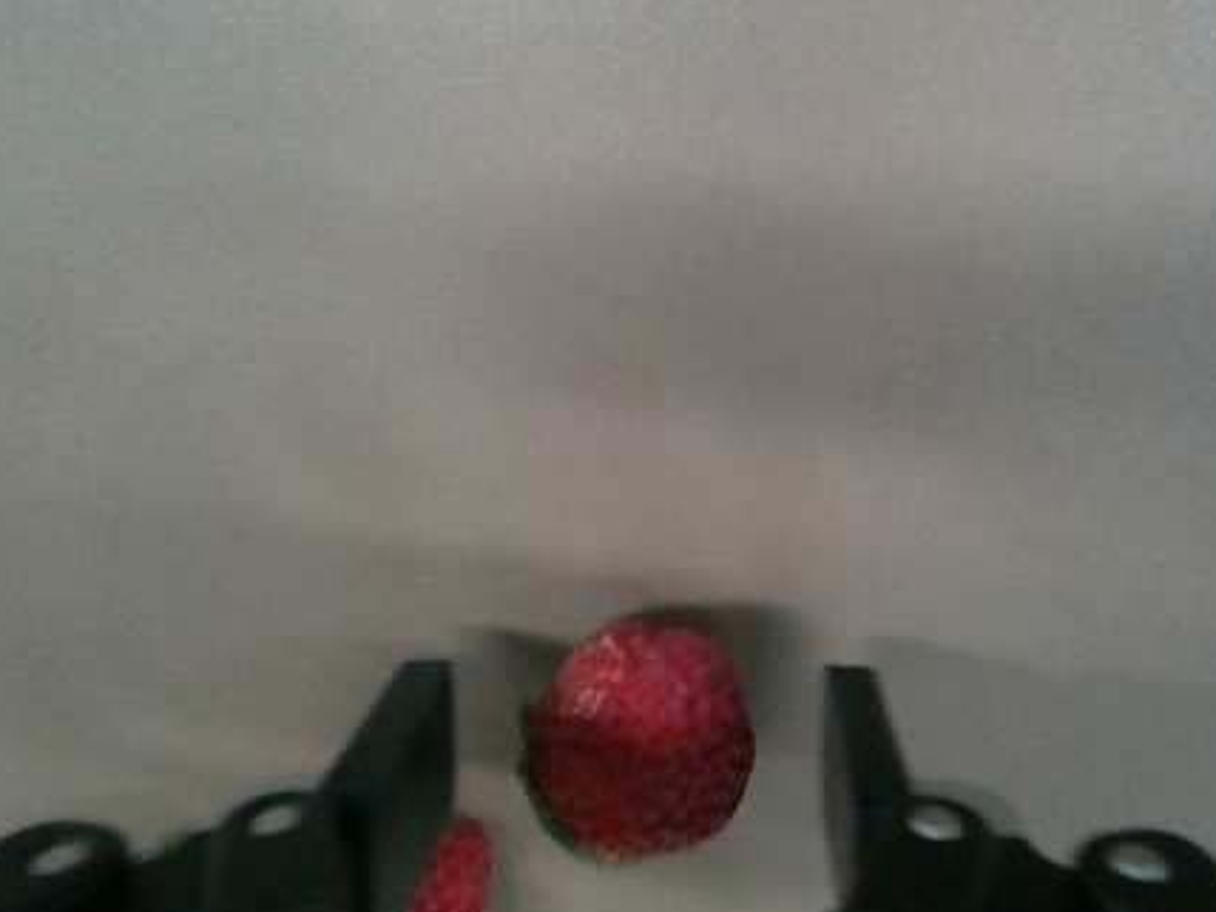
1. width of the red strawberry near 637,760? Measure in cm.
about 3.3 cm
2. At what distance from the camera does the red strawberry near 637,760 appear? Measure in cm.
about 14.8 cm
